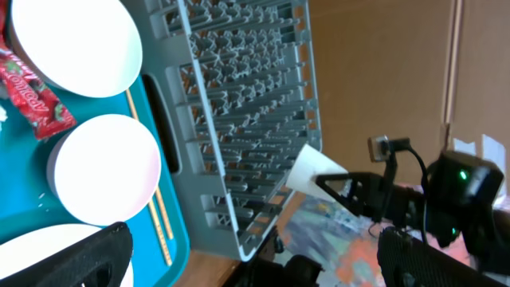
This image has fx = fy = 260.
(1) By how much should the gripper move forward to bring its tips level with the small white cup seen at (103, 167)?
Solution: About 0.187 m along the axis.
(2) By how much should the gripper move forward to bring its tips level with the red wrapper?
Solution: About 0.138 m along the axis.
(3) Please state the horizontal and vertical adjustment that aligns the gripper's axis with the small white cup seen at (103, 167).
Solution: Move the gripper 0.177 m left and 0.085 m down.
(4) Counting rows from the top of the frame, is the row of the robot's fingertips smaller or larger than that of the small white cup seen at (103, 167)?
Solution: The row number is larger for the robot's fingertips.
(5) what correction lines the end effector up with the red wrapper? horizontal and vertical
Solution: That's 0.182 m left and 0.005 m up.
